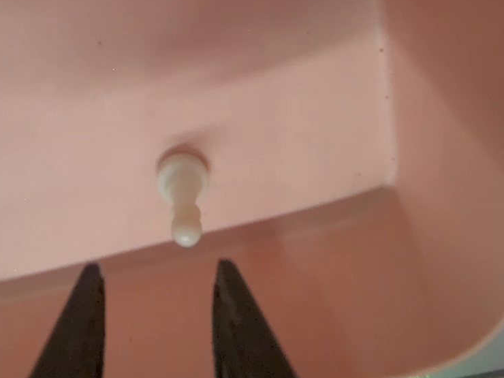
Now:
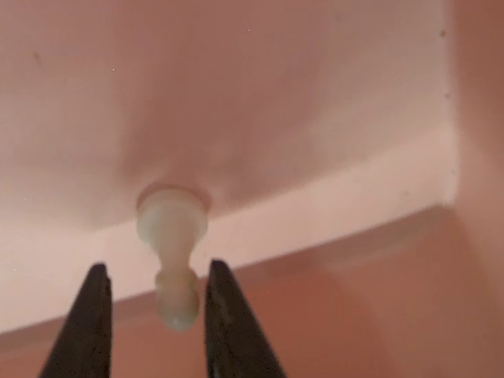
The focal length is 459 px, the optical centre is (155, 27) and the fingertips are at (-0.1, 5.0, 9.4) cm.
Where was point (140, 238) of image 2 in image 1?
[158, 189]
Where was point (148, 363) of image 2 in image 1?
[155, 297]
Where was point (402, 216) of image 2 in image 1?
[357, 192]
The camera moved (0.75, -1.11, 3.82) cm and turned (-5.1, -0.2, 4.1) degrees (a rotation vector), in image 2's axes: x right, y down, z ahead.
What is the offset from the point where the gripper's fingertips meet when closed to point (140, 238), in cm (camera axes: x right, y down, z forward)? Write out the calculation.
Match in image 1: (158, 189)
Lens distortion: small
Without the rotation = (158, 189) rotated by (5.1, 0.2, -4.1) degrees = (169, 144)
Shift in y = 144 - 238 = -94 px
Pixels from centre = 144 - 27 = 117 px
Depth = (focal length · move down - pixels from centre · move ahead) / shift = (459 · (-1.11) - 117 · 3.82) / (-94) = (-509.49 - 446.94) / (-94) = -956.43 / (-94) = 10.2 cm
Right of the camera ≈ -0.3 cm
Down from the camera ≈ 4.4 cm
From the fingertips = (right, down, depth) - fingertips = (-0.3, 4.4, 10.2) - (-0.1, 5.0, 9.4) = (-0.2, -0.6, 0.8) cm
If I closed now, would that point be between the fingertips? maybe
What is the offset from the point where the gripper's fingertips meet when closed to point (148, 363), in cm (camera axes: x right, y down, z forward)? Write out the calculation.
Match in image 1: (155, 297)
Lens distortion: small
Without the rotation = (155, 297) rotated by (5.1, 0.2, -4.1) degrees = (174, 244)
Shift in y = 244 - 363 = -119 px
Pixels from centre = 244 - 27 = 217 px
Depth = (focal length · move down - pixels from centre · move ahead) / shift = (459 · (-1.11) - 217 · 3.82) / (-119) = (-509.49 - 828.94) / (-119) = -1338.43 / (-119) = 11.2 cm
Right of the camera ≈ -0.2 cm
Down from the camera ≈ 7.7 cm
From the fingertips = (right, down, depth) - fingertips = (-0.2, 7.7, 11.2) - (-0.1, 5.0, 9.4) = (-0.1, 2.7, 1.8) cm
If I closed now, would that point be between the fingertips? no
